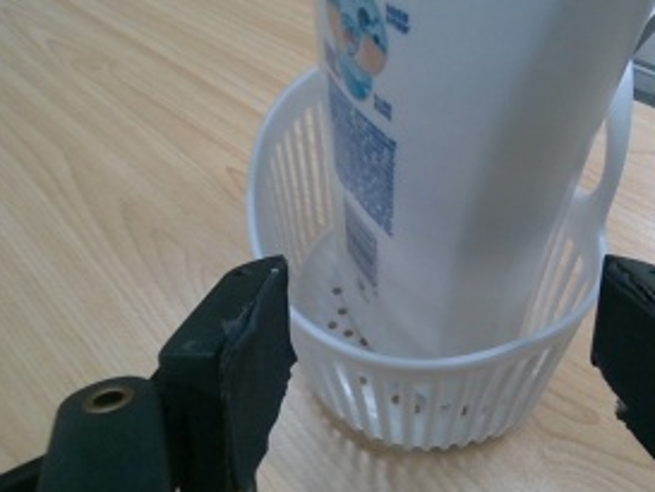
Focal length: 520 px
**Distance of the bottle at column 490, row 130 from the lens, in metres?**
The camera is 0.106 m from the bottle at column 490, row 130.

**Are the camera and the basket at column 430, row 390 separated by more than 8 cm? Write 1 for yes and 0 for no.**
1

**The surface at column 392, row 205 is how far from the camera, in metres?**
I'd estimate 0.138 m.

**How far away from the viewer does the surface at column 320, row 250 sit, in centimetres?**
Around 24.9 cm.

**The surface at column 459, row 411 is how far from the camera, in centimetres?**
The depth is 15.3 cm.

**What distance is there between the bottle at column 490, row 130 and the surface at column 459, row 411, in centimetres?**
They're about 8.8 cm apart.

